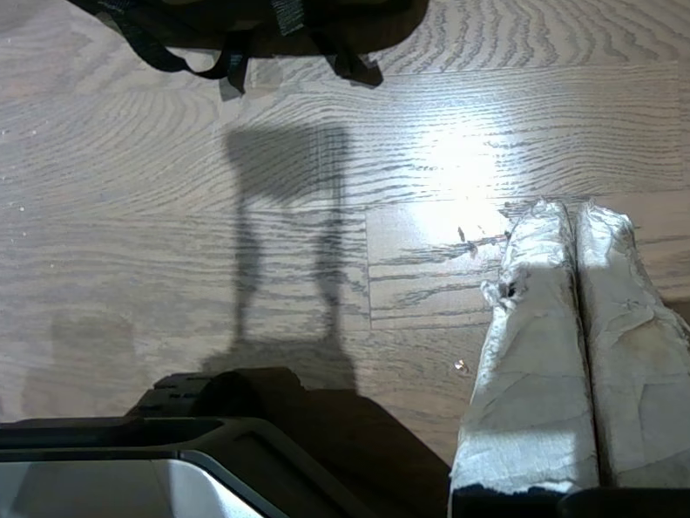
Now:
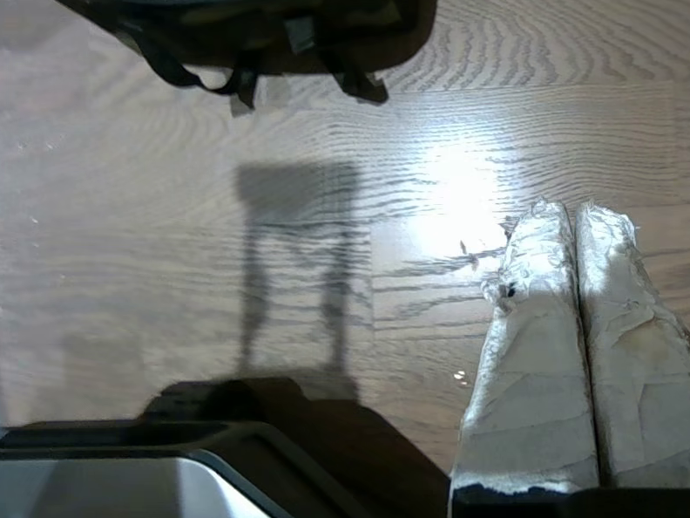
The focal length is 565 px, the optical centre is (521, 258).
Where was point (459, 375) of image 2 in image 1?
[458, 364]
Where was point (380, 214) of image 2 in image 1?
[376, 200]
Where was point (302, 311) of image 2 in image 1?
[298, 301]
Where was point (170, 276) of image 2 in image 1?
[162, 266]
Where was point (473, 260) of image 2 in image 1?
[472, 247]
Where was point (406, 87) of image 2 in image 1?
[401, 69]
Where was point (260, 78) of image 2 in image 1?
[250, 61]
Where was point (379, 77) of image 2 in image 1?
[373, 58]
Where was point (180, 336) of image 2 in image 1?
[175, 326]
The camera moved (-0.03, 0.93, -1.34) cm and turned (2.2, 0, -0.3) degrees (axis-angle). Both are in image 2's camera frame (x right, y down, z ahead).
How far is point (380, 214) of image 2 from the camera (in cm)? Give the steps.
In image 1: (376, 200)
Lens distortion: small
With the camera's turn undone = (376, 200) rotated by (-2.2, 0, 0.3) degrees = (377, 221)
Parallax in y = 221 - 214 = 7 px, too small to triangulate
Depth by eye ~ 59.8 cm
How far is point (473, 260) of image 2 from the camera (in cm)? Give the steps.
In image 1: (472, 247)
Lens distortion: small
With the camera's turn undone = (472, 247) rotated by (-2.2, 0, 0.3) degrees = (472, 268)
Parallax in y = 268 - 260 = 8 px, too small to triangulate
Depth by eye ~ 59.1 cm
